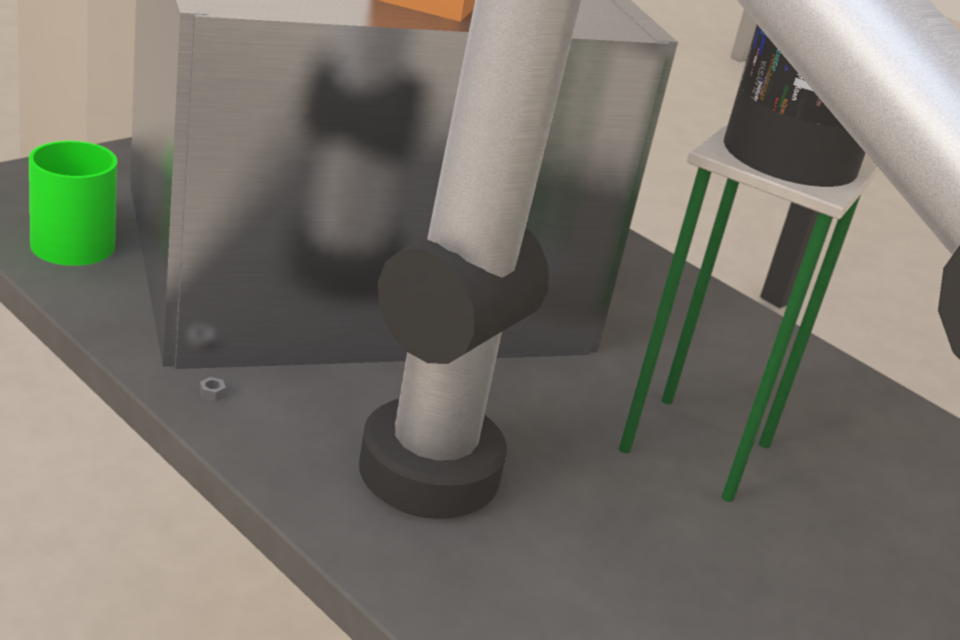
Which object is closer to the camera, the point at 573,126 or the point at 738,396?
the point at 573,126

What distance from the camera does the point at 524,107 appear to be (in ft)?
2.28

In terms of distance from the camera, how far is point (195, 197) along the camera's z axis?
2.790 feet

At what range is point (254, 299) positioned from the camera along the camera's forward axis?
35.73 inches

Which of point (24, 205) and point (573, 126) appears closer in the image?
point (573, 126)

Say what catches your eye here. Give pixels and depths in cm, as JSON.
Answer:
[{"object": "nut", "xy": [212, 389], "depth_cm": 89.2}]

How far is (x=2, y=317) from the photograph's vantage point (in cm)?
232.9

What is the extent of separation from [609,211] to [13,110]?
2.46 meters

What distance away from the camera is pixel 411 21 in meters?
0.84

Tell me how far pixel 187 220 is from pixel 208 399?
12.7 centimetres

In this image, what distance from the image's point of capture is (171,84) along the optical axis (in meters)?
0.83

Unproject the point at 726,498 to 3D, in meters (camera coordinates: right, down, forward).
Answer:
(0.172, 0.125, 0.896)

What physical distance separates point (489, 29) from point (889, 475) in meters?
0.49

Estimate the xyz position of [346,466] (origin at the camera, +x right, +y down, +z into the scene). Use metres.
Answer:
(-0.090, 0.098, 0.859)

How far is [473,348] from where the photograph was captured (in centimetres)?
76.0

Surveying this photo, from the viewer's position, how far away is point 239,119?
83.0 cm

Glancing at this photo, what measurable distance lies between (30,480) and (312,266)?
1.25 metres

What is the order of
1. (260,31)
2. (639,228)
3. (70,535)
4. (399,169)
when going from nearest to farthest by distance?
(260,31) < (399,169) < (70,535) < (639,228)
